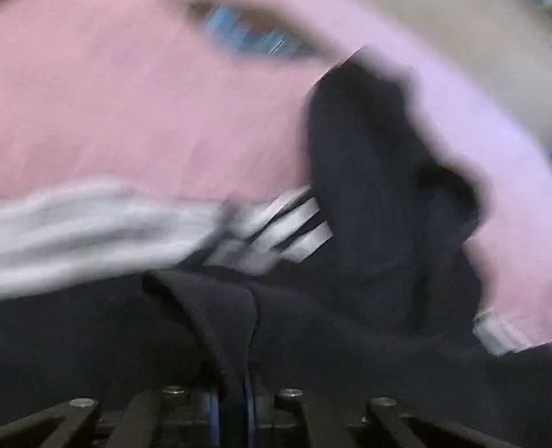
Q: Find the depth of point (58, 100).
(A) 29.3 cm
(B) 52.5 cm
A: (A)
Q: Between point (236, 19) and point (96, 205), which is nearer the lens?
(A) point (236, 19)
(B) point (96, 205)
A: (B)
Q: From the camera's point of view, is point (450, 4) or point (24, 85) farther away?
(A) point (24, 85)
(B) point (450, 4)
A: (B)
